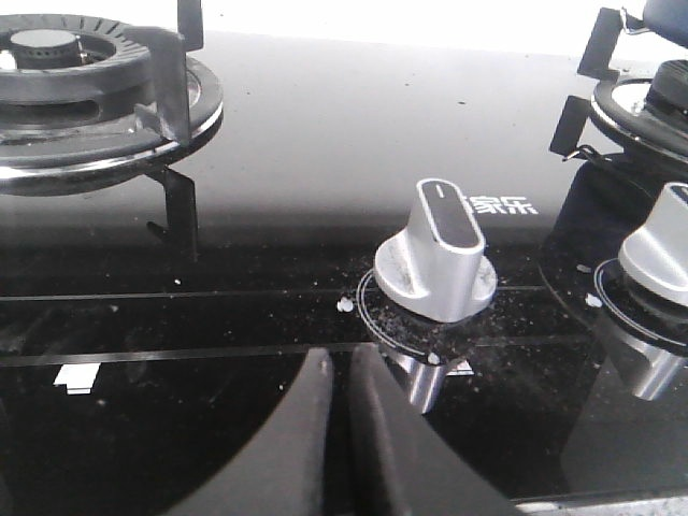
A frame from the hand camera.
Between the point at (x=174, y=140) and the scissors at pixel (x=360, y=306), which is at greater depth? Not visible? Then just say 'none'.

none

